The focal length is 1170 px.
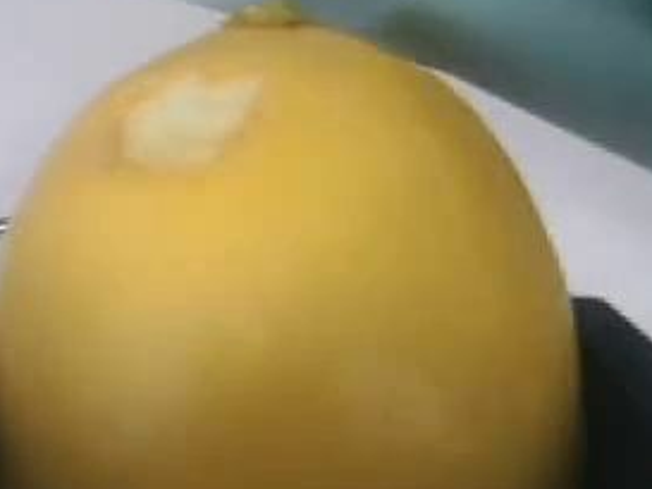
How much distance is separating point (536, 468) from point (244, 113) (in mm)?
37

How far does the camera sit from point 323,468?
0.09 m

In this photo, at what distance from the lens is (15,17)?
1.916 feet

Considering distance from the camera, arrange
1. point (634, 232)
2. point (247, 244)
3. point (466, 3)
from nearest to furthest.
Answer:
point (247, 244) < point (466, 3) < point (634, 232)

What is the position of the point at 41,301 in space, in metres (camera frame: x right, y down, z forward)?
(-0.023, 0.005, 0.095)

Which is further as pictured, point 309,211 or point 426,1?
point 426,1

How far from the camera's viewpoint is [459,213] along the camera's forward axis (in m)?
0.10

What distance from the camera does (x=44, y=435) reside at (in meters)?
0.09

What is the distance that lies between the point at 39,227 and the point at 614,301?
401 millimetres

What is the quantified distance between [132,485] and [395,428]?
0.02m

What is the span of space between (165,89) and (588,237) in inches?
16.39

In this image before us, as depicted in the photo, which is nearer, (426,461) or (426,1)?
(426,461)

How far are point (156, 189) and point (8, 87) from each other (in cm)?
47.6

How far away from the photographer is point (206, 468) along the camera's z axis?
9.0 cm

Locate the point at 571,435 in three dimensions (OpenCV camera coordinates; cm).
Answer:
(2.0, 1.6, 10.4)

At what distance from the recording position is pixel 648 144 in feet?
0.47

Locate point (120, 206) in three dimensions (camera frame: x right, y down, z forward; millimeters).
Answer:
(-16, -3, 94)

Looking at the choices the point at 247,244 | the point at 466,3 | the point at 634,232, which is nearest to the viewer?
the point at 247,244

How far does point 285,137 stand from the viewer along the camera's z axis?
9.5 cm

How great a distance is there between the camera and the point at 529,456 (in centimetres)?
9.9

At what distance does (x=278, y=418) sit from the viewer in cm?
9.0

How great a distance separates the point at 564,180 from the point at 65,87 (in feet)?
0.76

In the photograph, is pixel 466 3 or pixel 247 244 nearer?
pixel 247 244
